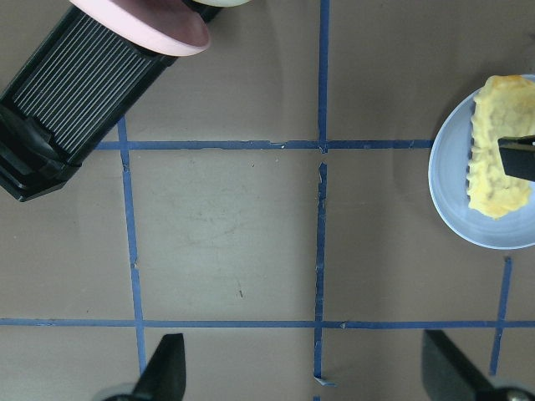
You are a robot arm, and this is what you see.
(1) Would the gripper have to move left or right to meet the plate near <512, 231>? Use a full sentence.
Solution: From the hand's current position, the plate near <512, 231> is to the right.
(2) How deep is the plate near <512, 231> relative to the fingertips, in the gripper's pointing direction? Measure in centimetres. Use a full sentence.
Solution: The plate near <512, 231> lies ahead of the gripper tips, along the gripper axis, by 31.9 cm.
